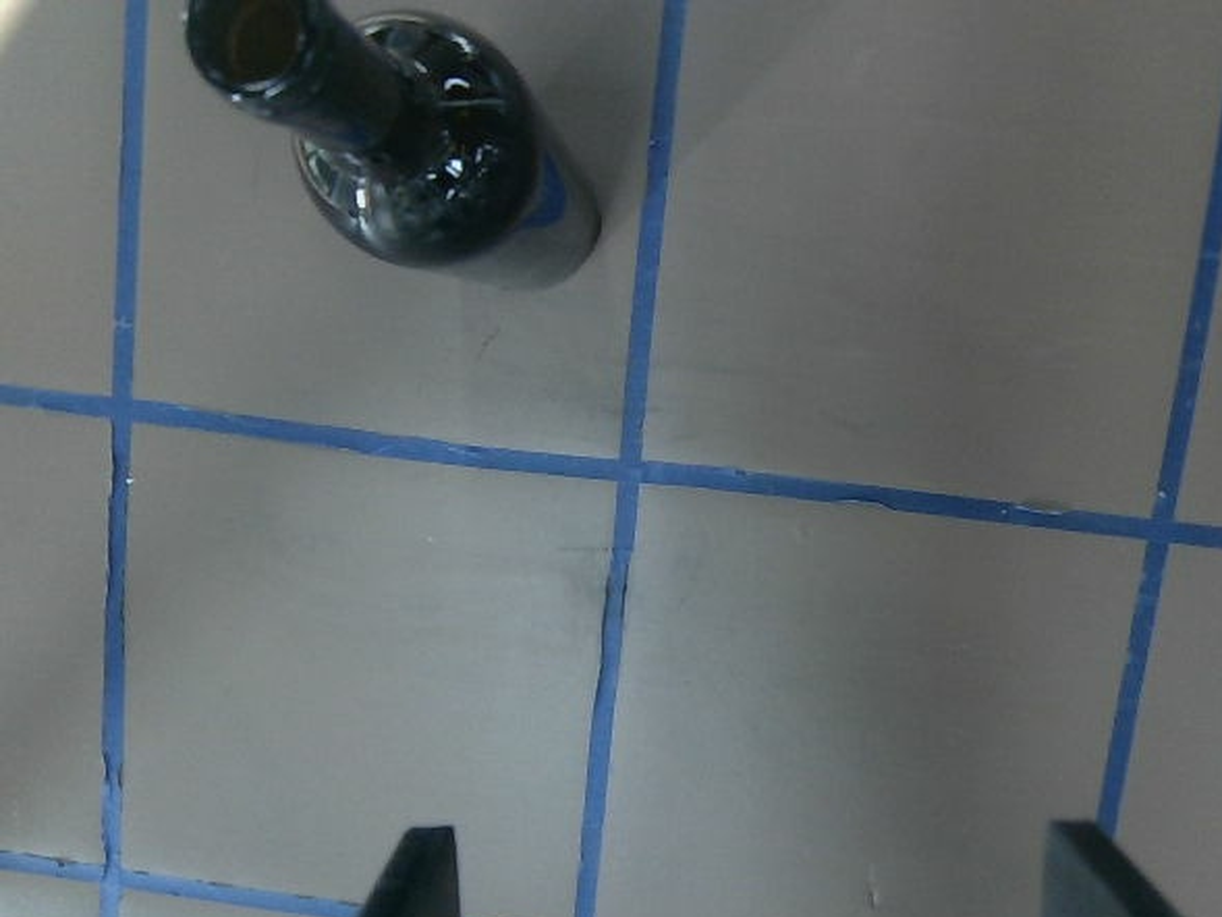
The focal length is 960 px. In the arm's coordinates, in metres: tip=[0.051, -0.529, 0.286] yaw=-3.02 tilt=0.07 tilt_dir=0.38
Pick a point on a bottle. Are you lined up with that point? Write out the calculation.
Bottle: at (430, 160)
Going straight down, the gripper lands at: (737, 549)
Gap right in the image ≈ -0.082 m
Gap up in the image ≈ 0.136 m
Image right, in the arm's axes = (cos(yaw), sin(yaw)) = (cos(-3.02), sin(-3.02)) = (-0.993, -0.121)
Image up, in the arm's axes = (-sin(yaw), cos(yaw)) = (0.121, -0.993)
Move = gap right * image right + gap up * image up = -0.082 * (-0.993, -0.121) + 0.136 * (0.121, -0.993) = (0.098, -0.125) m
Target = tip + move = (0.051, -0.529) + (0.098, -0.125) = (0.149, -0.654) m
Length of the move = sqrt(0.098^2 + (-0.125)^2) = 0.159 m
Lined up (within 0.02 m)? 0.159 >= 0.02, so no
